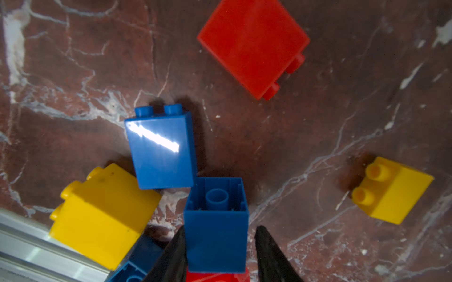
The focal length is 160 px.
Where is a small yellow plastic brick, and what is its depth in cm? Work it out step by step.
Location: (101, 218)
Edges: (64, 189), (140, 233)
Size in pixels = sqrt((140 - 64)**2 + (233 - 189)**2) = 88 px
Physical size ~ 4.3 cm
Distance from the camera = focal length * physical size / size in pixels = 160 * 4.3 / 88 = 7.8 cm
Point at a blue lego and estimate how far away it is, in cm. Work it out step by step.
Location: (215, 212)
Edges: (184, 224), (247, 225)
Size in pixels = sqrt((247 - 184)**2 + (225 - 224)**2) = 63 px
Physical size ~ 3.2 cm
Distance from the camera = focal length * physical size / size in pixels = 160 * 3.2 / 63 = 8.1 cm
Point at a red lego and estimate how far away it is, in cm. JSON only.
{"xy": [252, 34], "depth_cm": 6.8}
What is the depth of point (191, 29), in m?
0.082
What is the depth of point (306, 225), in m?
0.116
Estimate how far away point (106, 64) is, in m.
0.088
